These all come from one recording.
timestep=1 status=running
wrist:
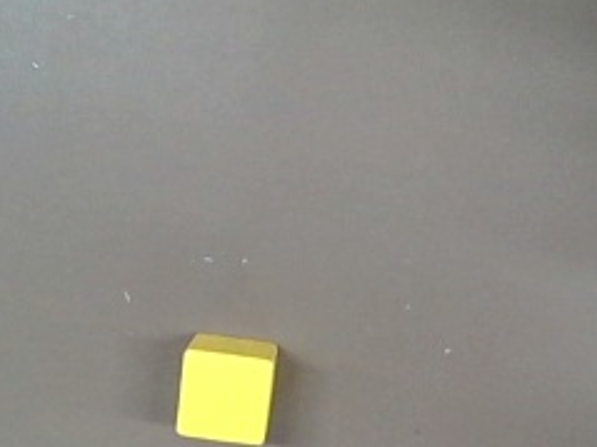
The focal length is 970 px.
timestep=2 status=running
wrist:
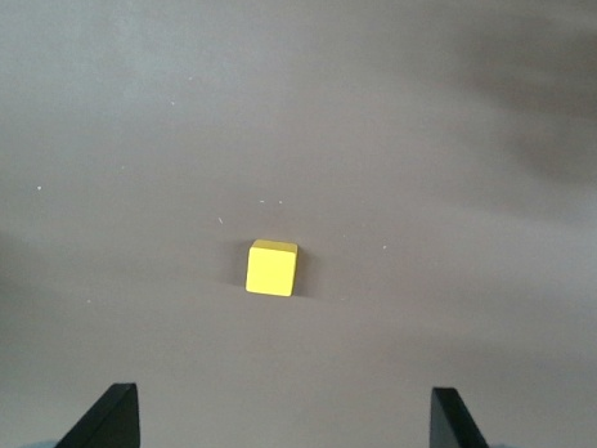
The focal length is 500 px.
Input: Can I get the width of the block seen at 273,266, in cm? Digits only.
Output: 5.3
